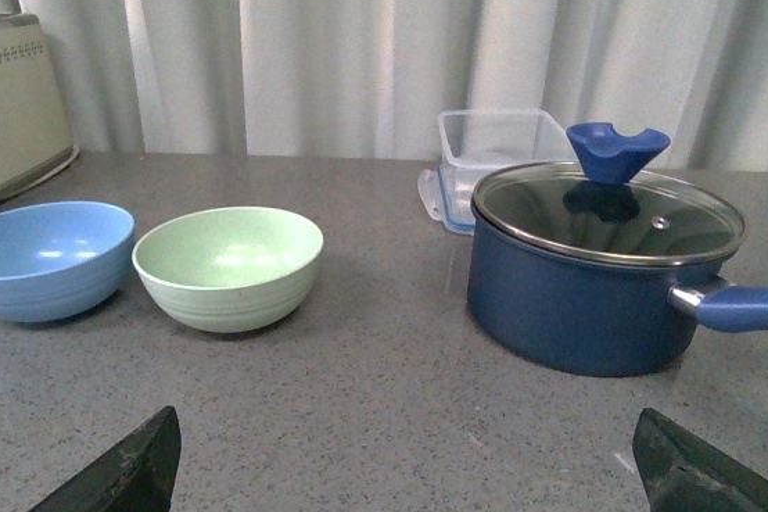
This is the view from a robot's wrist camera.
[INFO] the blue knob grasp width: 3.3 cm
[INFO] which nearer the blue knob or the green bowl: The blue knob
